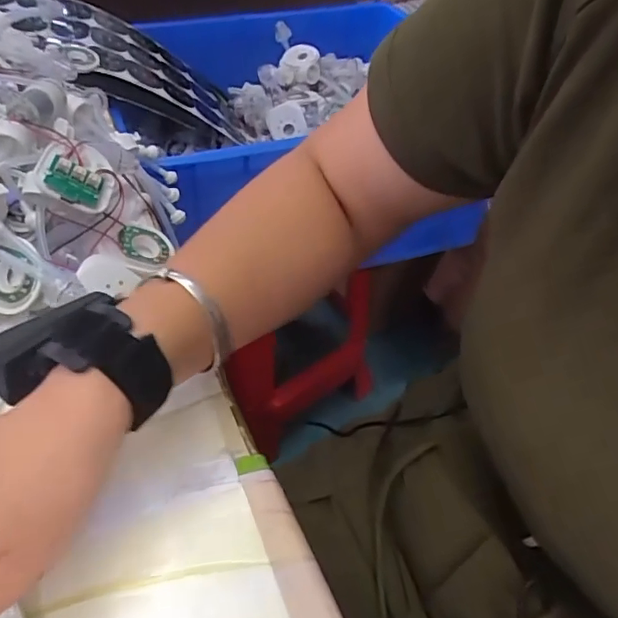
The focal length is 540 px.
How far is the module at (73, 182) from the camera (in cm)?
35.2
